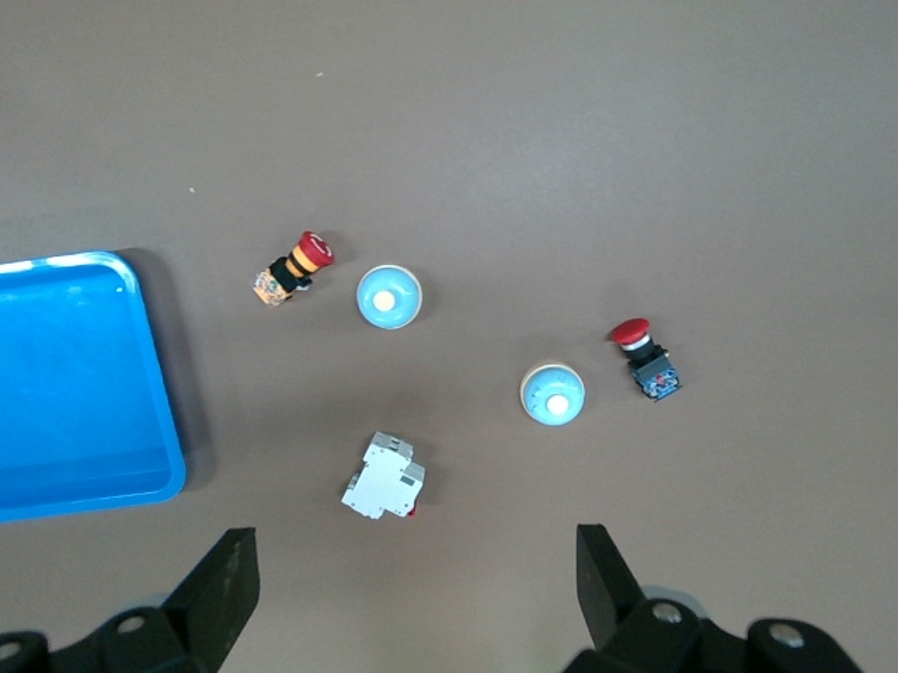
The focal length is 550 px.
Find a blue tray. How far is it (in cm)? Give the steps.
Location: (89, 438)
Endpoints: (62, 257), (94, 510)
Apparent size = sqrt((94 - 62)^2 + (510 - 257)^2) = 255 px
True size ≈ 26.7 cm
Distance from the camera = focal length * true size / apparent size = 550 * 26.7 / 255 = 57.6 cm
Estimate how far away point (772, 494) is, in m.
0.576
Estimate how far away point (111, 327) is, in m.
0.556
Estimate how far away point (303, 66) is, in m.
0.501
